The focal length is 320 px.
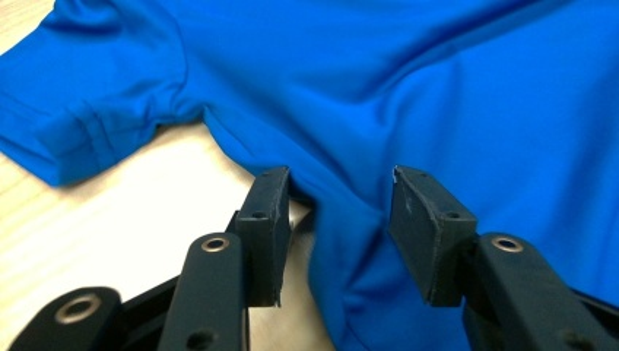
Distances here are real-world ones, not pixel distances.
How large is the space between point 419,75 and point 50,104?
0.536 ft

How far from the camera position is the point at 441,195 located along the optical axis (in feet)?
0.26

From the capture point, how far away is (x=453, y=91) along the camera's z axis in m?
0.13

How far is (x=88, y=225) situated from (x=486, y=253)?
0.441 ft

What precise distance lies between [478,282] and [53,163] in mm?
145

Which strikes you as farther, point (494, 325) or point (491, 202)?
point (491, 202)

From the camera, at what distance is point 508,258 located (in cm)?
6.2

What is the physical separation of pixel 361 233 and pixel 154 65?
126 millimetres

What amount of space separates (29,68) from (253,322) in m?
0.17

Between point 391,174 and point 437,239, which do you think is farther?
point 391,174

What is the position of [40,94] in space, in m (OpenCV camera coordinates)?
(-0.124, -0.037, 0.144)

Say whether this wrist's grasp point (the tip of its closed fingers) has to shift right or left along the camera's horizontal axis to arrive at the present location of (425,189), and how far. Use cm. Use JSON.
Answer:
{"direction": "right", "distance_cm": 2.0}

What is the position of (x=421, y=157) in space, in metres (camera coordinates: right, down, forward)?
(0.041, -0.007, 0.114)

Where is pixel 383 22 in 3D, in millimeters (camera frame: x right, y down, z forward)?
(36, -74, 152)

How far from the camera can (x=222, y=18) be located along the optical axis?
15.8 centimetres

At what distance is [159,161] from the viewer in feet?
0.43

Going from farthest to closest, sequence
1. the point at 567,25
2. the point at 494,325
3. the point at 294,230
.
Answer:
the point at 567,25 > the point at 294,230 > the point at 494,325

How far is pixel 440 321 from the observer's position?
0.274ft

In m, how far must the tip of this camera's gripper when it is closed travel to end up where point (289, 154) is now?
0.02

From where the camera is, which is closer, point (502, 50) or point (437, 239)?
point (437, 239)

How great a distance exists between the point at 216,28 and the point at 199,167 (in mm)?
72

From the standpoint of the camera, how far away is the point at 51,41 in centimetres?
16.3

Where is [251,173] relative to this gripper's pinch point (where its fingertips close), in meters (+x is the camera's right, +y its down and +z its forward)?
(-0.031, -0.007, 0.002)

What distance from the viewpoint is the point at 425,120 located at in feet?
0.40

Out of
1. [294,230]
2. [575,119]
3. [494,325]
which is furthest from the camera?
[575,119]

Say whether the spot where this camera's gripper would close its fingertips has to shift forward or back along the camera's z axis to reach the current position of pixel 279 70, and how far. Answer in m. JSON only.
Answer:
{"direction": "forward", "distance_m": 0.024}

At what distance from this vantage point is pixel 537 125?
120 millimetres
